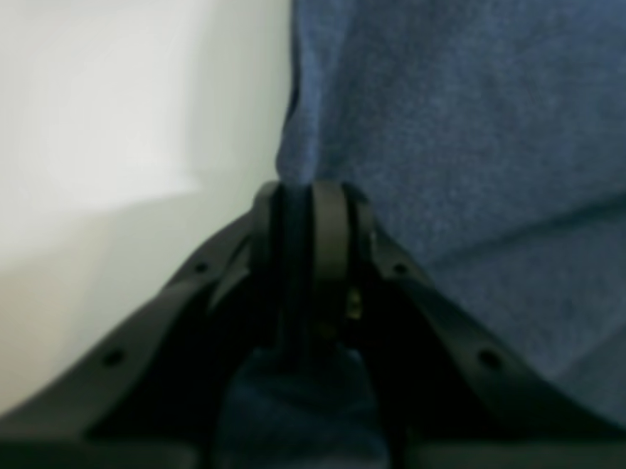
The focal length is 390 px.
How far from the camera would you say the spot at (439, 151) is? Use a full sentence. The image puts the spot at (439, 151) at a depth of 5.0 inches.
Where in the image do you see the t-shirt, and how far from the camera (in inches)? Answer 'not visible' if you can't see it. (520, 112), 5.3 inches
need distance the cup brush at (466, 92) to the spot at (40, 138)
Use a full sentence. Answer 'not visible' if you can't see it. not visible
